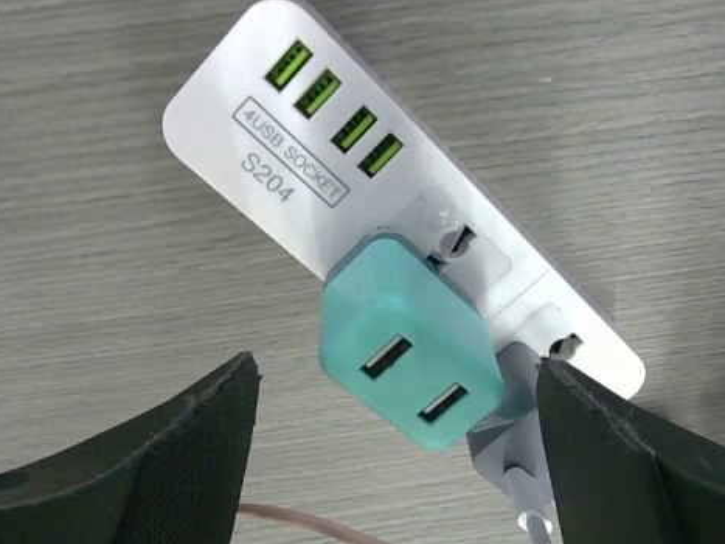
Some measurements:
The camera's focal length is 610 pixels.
Operator: Is my hand nearer to the white power strip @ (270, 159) or to the teal plug?
a) the teal plug
b) the white power strip
Robot: a
